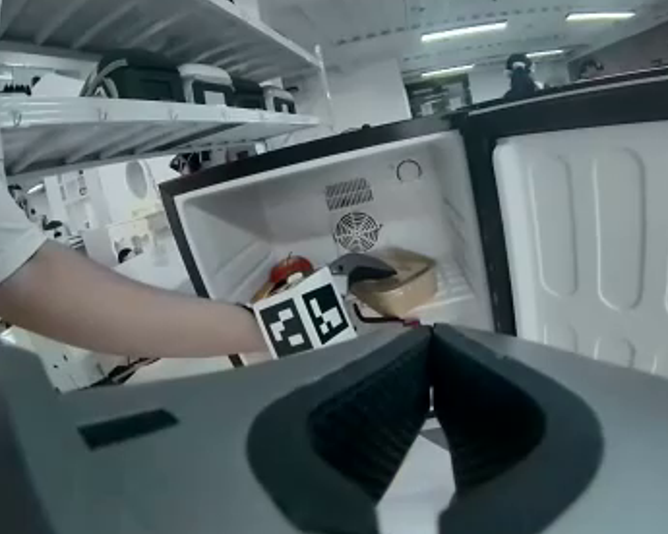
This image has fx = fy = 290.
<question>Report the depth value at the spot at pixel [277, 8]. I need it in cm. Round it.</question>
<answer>224</answer>
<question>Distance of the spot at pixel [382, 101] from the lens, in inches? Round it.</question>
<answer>171</answer>
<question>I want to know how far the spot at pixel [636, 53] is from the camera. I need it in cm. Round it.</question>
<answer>204</answer>
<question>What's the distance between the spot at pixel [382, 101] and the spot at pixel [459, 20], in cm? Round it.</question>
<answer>186</answer>
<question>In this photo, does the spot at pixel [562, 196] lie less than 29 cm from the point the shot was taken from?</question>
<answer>yes</answer>
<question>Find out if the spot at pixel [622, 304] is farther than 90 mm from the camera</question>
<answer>yes</answer>
